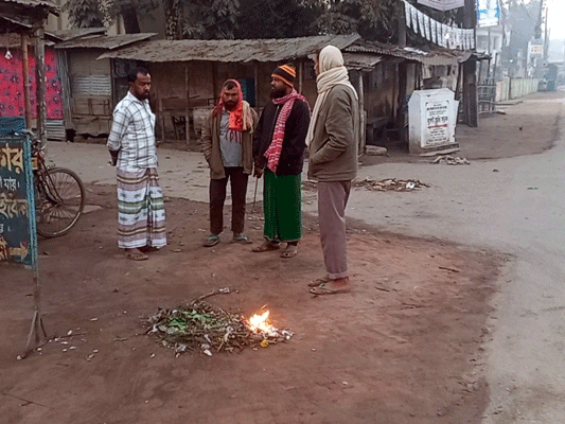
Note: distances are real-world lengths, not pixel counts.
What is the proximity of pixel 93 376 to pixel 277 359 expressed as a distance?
1.11 m

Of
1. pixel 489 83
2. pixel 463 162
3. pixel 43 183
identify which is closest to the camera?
pixel 43 183

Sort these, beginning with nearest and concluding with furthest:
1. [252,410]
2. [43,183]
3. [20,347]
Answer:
[252,410] → [20,347] → [43,183]

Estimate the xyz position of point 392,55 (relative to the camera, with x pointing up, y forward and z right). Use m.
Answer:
(3.75, 16.49, 2.64)

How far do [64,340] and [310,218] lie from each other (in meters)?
4.50

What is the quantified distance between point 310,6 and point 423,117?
5.61 m

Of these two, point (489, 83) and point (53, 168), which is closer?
point (53, 168)

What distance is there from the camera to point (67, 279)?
5.93m

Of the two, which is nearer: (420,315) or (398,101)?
(420,315)

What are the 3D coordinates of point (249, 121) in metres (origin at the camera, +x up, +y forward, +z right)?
(0.91, 6.80, -0.33)

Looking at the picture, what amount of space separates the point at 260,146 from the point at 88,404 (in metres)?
3.49

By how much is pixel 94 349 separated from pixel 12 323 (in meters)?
0.85

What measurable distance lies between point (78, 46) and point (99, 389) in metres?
14.9

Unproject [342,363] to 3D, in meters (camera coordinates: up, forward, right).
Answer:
(-0.91, 4.14, 0.36)

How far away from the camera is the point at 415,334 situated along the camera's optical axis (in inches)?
182

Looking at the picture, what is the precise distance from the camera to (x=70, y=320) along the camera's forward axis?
4.91 meters

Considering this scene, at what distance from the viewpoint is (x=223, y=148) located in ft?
22.4

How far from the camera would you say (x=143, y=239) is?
6.60 meters

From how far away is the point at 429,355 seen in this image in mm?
4283

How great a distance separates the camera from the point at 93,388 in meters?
3.85

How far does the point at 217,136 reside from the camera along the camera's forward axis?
6.80m

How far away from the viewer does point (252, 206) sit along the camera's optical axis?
884 centimetres

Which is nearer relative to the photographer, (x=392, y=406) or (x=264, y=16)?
(x=392, y=406)
